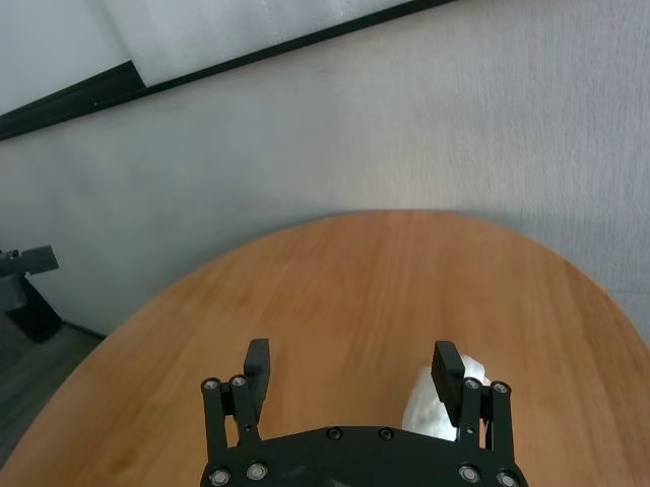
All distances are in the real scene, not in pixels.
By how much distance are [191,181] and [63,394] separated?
0.435 m

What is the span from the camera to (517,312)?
35.0 cm

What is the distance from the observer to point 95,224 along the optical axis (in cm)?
114.7

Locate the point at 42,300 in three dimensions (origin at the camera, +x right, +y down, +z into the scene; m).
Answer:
(-1.525, 0.296, 2.139)

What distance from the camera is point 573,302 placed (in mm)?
338

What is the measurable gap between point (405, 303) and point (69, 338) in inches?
93.12

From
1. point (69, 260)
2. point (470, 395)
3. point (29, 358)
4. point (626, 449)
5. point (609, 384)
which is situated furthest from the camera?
point (29, 358)

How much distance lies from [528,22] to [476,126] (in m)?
0.109

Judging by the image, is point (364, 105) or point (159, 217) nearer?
point (364, 105)

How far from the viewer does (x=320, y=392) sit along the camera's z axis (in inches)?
13.81

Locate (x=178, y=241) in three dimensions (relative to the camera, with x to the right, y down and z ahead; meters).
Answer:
(-0.350, -0.009, 0.955)

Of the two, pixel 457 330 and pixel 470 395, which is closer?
pixel 470 395

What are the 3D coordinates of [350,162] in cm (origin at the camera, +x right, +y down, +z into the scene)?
(3.6, -11.6, 56.1)

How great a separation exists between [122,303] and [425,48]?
142.9 cm

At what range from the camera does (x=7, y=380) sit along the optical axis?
2.046 metres

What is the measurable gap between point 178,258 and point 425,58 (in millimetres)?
788

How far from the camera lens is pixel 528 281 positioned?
376 mm

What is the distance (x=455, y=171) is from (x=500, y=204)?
0.067 meters

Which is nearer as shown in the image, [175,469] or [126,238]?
[175,469]

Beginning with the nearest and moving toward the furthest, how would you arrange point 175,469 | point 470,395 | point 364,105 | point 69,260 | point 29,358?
point 470,395
point 175,469
point 364,105
point 69,260
point 29,358

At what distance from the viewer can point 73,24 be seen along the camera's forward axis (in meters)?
0.672

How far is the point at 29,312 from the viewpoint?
2106 mm

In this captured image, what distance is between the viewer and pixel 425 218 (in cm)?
52.6
